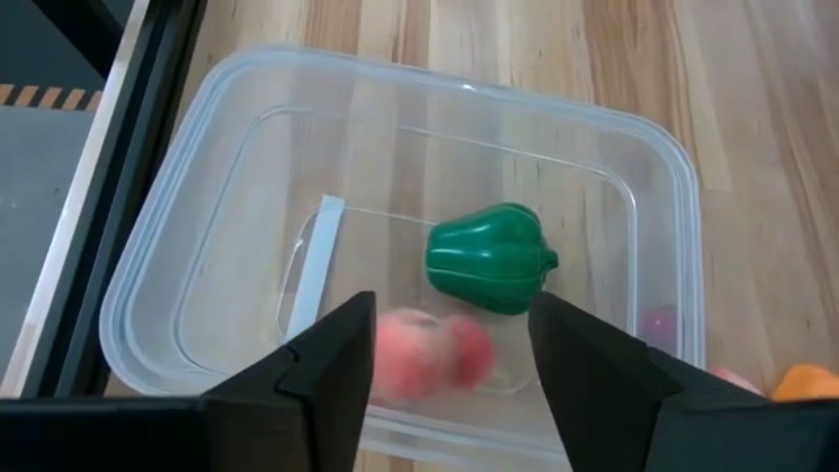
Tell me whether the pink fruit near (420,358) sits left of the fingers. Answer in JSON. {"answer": true}
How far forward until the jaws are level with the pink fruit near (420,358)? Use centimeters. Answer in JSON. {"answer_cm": 5.3}
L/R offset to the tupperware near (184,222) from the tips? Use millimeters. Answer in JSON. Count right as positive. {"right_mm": -88}
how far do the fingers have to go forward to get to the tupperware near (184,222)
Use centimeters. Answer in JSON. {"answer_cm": 3.5}
